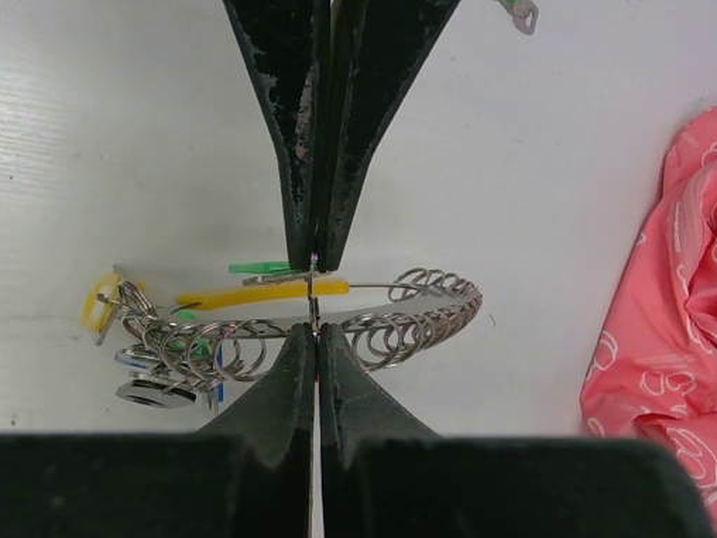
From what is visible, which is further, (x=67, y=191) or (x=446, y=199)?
(x=446, y=199)

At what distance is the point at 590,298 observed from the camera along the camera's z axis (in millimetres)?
403

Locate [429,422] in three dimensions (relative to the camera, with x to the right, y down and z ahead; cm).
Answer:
(4.1, 8.9, 32.2)

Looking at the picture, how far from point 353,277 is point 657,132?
31.2cm

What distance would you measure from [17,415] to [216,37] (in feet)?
0.641

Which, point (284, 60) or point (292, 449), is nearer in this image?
point (292, 449)

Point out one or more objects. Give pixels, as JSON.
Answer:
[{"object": "keyring", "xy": [428, 315]}]

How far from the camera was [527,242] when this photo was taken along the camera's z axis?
0.373m

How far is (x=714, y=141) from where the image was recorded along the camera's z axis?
450 mm

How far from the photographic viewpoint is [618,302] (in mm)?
409

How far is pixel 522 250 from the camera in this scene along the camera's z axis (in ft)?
1.215

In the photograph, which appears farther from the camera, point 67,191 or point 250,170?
point 250,170

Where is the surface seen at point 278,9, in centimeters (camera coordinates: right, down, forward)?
(-1.2, -3.8, 8.0)

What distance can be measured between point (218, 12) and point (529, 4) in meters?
0.230

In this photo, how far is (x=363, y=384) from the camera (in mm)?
99

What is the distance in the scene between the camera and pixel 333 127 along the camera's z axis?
0.334 ft

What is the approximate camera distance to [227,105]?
270 mm

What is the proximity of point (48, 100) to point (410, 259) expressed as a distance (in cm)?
19.9
